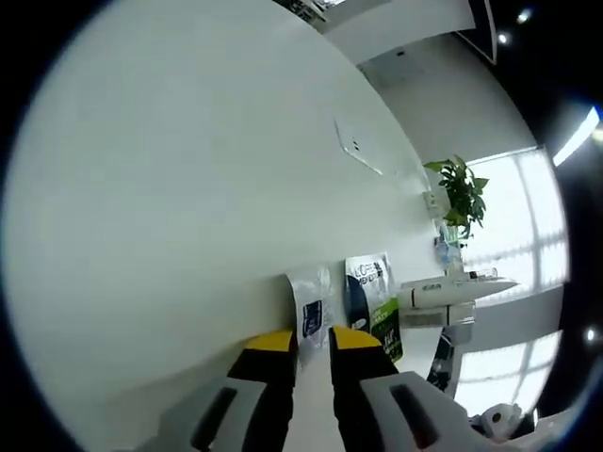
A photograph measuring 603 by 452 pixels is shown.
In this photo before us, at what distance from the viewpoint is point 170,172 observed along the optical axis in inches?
3.23

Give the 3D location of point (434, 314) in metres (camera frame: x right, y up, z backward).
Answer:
(0.160, -0.098, -0.207)

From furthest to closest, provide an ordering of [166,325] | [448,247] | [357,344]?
[448,247]
[357,344]
[166,325]

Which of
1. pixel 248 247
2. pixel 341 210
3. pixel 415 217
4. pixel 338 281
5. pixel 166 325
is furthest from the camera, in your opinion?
pixel 415 217

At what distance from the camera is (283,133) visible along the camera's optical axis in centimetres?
15.5

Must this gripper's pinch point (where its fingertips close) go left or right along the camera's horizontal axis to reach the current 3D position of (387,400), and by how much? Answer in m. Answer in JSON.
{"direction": "right", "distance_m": 0.027}

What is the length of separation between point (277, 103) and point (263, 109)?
0.027 m

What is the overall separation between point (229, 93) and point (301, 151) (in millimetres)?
84

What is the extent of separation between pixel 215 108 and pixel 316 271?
14.3cm

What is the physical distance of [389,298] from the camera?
0.229 m

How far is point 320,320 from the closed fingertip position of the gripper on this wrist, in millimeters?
16

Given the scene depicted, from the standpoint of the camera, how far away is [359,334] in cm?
10.1

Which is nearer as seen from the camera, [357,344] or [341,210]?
[357,344]

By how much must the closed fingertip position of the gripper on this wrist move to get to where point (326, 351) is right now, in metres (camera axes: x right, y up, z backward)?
(0.015, -0.040, -0.018)

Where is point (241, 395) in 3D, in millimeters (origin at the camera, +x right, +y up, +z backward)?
(-23, -53, -49)

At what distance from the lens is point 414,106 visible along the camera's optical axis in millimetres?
1971

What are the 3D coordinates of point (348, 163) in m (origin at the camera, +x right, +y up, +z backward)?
(0.048, 0.096, -0.237)

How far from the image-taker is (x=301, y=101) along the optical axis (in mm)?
190

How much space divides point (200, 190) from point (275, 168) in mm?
64

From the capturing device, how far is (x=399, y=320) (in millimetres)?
239

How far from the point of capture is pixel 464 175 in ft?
2.430

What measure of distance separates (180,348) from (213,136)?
0.406 feet

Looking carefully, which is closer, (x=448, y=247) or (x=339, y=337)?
(x=339, y=337)

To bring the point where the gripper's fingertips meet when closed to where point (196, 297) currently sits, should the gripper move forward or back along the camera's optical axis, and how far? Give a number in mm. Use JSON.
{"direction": "back", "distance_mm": 40}

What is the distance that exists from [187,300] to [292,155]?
135 millimetres

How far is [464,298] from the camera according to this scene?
18.2 cm

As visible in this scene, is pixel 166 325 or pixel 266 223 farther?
pixel 266 223
